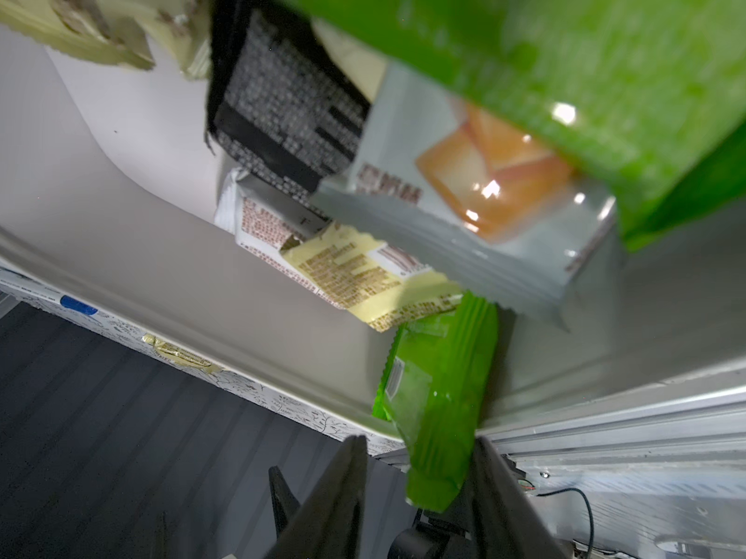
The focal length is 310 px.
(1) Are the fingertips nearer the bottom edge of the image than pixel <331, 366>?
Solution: yes
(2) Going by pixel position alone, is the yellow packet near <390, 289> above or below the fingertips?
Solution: above
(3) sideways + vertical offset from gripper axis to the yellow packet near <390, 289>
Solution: left by 1.0 cm and up by 3.8 cm
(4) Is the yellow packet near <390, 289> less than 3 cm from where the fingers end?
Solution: no
